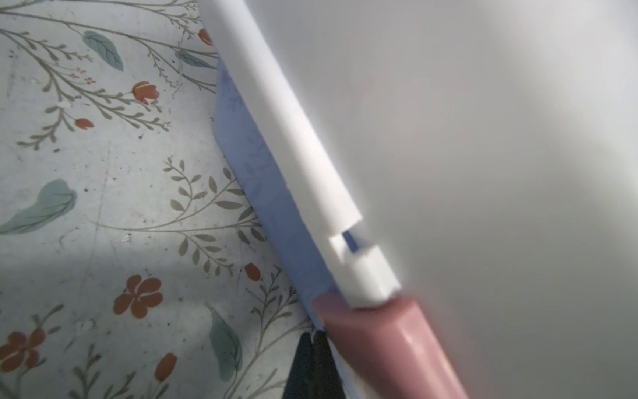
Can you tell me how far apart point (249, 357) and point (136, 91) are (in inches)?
5.33

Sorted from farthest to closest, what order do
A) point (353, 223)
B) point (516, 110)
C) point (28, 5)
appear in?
point (28, 5)
point (353, 223)
point (516, 110)

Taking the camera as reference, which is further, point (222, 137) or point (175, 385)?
point (222, 137)

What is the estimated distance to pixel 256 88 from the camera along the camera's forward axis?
6.5cm

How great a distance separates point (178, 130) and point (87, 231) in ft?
0.19

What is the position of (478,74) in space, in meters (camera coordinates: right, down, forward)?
(0.024, -0.018, 0.039)

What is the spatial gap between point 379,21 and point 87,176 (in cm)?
12.9

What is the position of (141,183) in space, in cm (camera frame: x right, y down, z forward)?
(-8.3, -0.7, 11.4)

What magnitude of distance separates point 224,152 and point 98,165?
0.05 m

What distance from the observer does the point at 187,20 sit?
149 millimetres

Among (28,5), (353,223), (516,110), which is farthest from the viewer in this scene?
(28,5)

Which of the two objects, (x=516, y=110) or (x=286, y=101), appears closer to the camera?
(x=516, y=110)

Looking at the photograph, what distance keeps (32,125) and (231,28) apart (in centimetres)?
10.6

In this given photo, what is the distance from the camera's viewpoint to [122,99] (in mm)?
121

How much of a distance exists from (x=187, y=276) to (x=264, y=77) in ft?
0.30

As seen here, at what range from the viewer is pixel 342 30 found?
0.162ft

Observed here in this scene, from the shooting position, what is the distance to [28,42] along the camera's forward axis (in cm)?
11.0

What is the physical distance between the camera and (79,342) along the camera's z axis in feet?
0.30

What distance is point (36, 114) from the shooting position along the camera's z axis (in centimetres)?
10.4

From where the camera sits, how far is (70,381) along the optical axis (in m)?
0.09

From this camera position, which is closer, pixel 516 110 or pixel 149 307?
pixel 516 110

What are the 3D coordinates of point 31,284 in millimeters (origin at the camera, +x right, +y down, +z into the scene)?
(-107, 30, 89)

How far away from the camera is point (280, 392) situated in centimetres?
11.6
